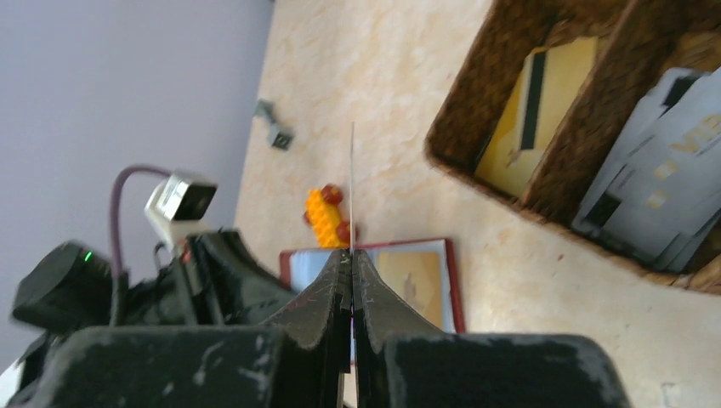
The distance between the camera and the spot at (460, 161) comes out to 13 in.
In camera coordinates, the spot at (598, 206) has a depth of 10 in.
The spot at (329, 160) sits 21 in from the camera.
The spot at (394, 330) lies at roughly 3 in from the camera.
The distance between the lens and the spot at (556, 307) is 11 in.
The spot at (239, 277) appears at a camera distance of 12 in.
